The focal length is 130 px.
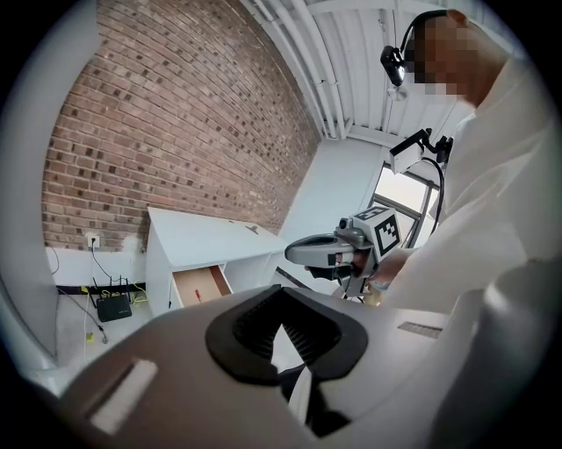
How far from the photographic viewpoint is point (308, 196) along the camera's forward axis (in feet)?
7.66

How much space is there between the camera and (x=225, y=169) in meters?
1.10

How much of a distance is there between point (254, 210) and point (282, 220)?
836mm

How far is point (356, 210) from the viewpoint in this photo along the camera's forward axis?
1940 mm

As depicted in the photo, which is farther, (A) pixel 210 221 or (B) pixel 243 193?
(B) pixel 243 193

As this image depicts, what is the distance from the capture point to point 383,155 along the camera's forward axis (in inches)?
70.01

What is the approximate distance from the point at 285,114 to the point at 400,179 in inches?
90.81

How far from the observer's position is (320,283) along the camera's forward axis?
6.678 ft

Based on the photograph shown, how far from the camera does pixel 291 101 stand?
4.263ft

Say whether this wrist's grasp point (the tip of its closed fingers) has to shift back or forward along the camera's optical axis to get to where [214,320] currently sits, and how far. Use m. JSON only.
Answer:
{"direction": "back", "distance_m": 0.056}

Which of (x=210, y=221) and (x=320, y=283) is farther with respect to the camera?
(x=320, y=283)

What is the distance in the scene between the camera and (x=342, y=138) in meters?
2.14

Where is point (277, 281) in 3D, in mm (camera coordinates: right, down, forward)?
(-62, 987, 2095)

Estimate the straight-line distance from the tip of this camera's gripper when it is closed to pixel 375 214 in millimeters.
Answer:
176

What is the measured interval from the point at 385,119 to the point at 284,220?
2.44m

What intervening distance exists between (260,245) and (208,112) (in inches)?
44.91

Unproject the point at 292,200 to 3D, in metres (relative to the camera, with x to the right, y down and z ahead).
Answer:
(0.221, -0.401, 2.400)

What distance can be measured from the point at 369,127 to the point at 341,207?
156.0 cm

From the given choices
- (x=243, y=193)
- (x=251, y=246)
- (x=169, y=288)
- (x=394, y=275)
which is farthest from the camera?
(x=243, y=193)

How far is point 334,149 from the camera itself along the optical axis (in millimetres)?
2193

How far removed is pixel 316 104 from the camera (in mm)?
1441

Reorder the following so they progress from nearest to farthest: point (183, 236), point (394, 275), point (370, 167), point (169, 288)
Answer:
point (394, 275) → point (169, 288) → point (183, 236) → point (370, 167)

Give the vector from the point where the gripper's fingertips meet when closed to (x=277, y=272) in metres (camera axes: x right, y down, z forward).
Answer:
(-0.061, 0.881, 2.252)

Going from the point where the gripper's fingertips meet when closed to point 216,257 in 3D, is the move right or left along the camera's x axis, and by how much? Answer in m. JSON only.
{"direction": "left", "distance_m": 0.343}

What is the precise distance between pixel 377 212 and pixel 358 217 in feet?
0.10

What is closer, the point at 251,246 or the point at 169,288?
the point at 169,288

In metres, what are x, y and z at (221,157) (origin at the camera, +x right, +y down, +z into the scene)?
(-0.506, -0.557, 1.015)
